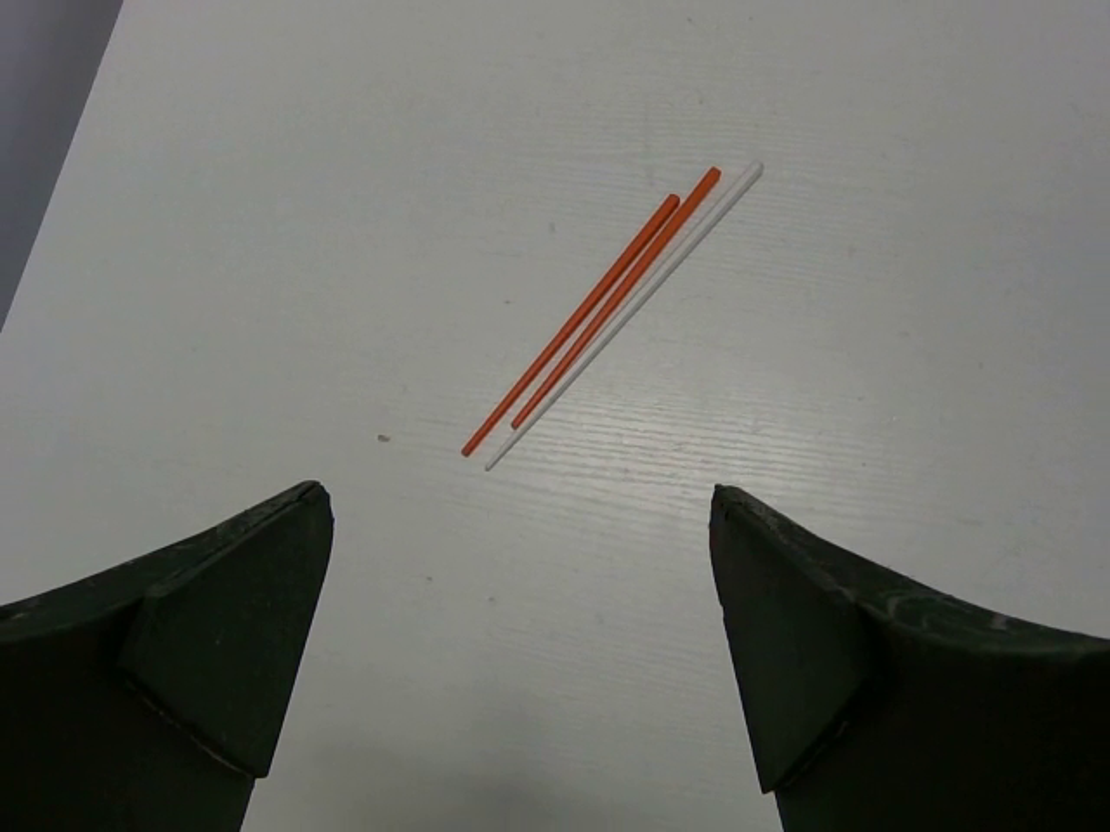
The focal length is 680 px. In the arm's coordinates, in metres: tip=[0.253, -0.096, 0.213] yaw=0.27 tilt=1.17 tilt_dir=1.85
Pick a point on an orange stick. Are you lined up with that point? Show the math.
Orange stick: at (668, 207)
Where the gripper would land, going straight down: (548, 569)
Offset right in the picture ≈ 0.069 m
Offset up in the picture ≈ 0.201 m
Picture right, in the arm's axes = (cos(yaw), sin(yaw)) = (cos(0.27), sin(0.27)) = (0.964, 0.267)
Picture up, in the arm's axes = (-sin(yaw), cos(yaw)) = (-0.267, 0.964)
Move = offset right × picture right + offset up × picture up = 0.069 × (0.964, 0.267) + 0.201 × (-0.267, 0.964) = (0.013, 0.212) m
New position = tip + move = (0.253, -0.096) + (0.013, 0.212) = (0.266, 0.116) m
Distance to move = √(0.013² + 0.212²) = 0.212 m
Lined up (within 0.02 m)? 0.212 ≥ 0.02, so no
